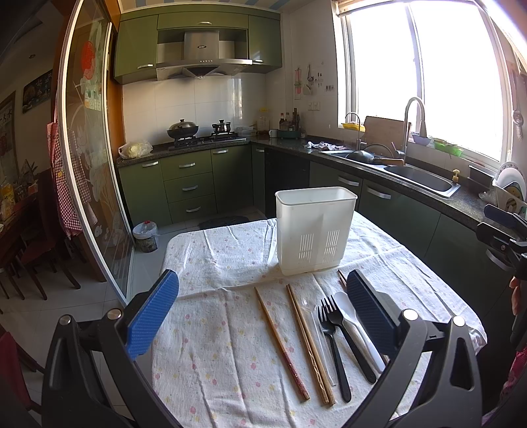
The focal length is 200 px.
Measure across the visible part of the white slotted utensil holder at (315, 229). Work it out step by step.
Actual span: about 16.9 cm
Edges: (315, 187), (318, 270)
Span in the image = sqrt((318 - 315)^2 + (270 - 187)^2) = 83 px
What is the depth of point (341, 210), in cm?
34.1
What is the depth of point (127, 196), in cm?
156.2
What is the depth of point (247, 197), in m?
2.16
